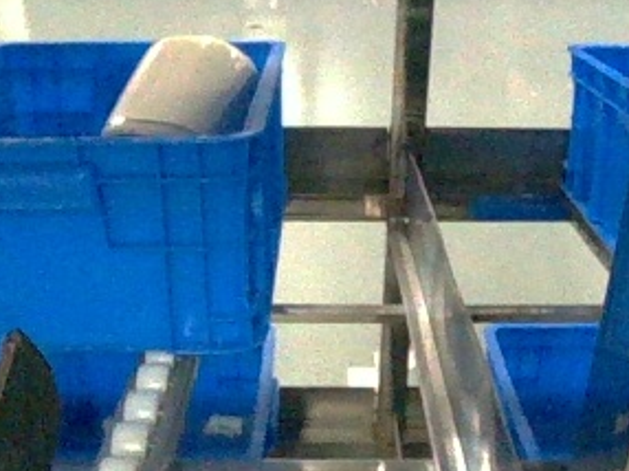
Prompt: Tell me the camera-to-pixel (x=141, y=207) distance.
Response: Approximately 0.607 m.

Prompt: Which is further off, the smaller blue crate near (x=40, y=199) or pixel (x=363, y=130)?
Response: Pixel (x=363, y=130).

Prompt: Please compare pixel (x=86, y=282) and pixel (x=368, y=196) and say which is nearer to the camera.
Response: Pixel (x=86, y=282).

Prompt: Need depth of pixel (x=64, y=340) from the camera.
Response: Approximately 0.647 m.

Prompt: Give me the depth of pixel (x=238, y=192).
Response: Approximately 0.611 m.

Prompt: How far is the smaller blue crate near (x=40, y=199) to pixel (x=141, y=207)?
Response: Approximately 0.066 m.

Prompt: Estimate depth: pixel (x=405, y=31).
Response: Approximately 0.928 m.

